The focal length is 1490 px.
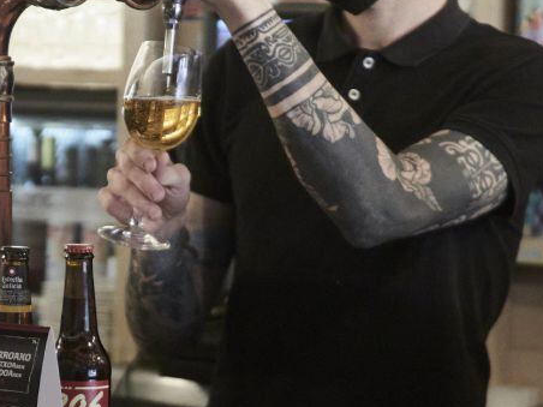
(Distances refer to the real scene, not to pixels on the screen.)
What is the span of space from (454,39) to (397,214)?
0.41 metres

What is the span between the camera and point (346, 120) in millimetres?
1647

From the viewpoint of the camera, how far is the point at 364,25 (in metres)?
2.05

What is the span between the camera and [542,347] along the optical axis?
3196 mm

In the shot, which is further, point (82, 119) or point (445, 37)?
point (82, 119)

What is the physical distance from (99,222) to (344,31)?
1.55 meters

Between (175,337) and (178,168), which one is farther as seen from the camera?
(175,337)

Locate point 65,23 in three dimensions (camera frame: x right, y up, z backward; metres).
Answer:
(-0.50, 0.44, -3.57)

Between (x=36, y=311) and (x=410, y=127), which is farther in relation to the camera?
(x=36, y=311)

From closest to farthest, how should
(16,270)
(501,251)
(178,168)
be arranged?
1. (16,270)
2. (178,168)
3. (501,251)

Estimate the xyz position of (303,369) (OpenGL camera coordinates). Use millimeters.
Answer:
(40, -211, -1919)

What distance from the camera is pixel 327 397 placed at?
6.23 feet

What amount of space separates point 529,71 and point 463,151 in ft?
0.68

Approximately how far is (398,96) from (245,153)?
220 mm

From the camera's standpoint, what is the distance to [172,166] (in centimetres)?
162

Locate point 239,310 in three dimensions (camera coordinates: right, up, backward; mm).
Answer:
(-43, -141, -1987)

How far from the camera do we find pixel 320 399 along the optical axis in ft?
6.24

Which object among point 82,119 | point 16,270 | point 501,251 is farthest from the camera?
point 82,119

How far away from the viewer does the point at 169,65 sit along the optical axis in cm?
139

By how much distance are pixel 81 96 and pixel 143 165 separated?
1.89 metres

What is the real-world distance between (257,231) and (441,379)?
12.2 inches

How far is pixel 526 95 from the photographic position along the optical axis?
1934 millimetres

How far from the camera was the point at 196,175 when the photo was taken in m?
2.10
